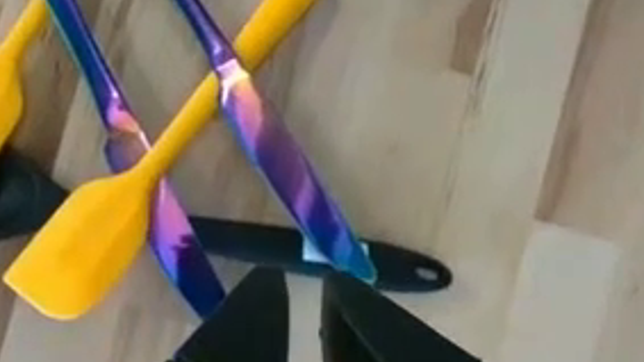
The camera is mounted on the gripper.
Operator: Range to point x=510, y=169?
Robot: About 355 mm.
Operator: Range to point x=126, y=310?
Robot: About 331 mm.
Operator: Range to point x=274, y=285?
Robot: About 96 mm.
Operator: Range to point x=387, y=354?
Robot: About 78 mm.
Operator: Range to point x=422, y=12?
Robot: About 353 mm.
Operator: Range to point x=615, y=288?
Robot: About 359 mm.
